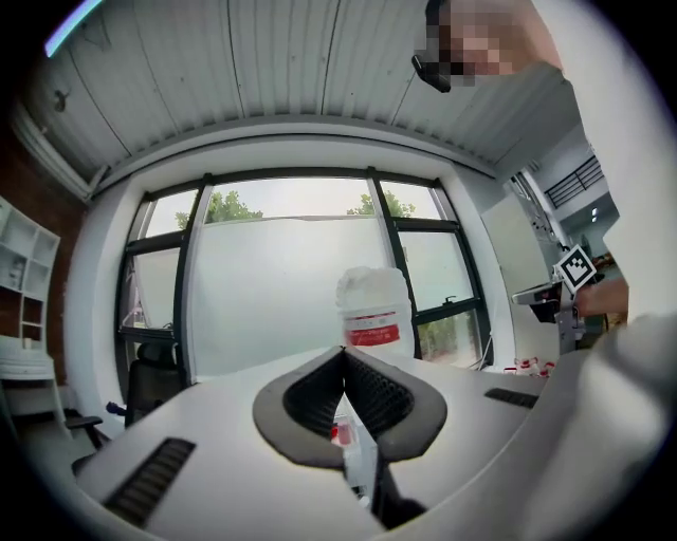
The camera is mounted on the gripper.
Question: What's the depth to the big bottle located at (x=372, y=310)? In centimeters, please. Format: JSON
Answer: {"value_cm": 50.4}

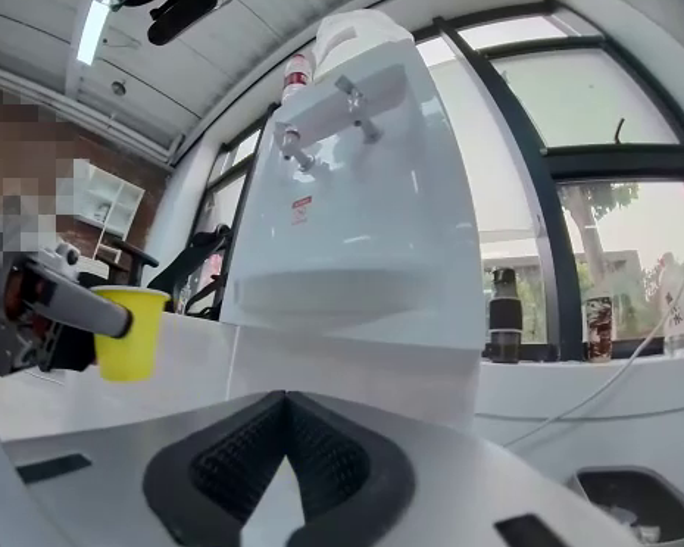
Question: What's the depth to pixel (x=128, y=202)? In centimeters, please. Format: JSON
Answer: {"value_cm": 193.7}

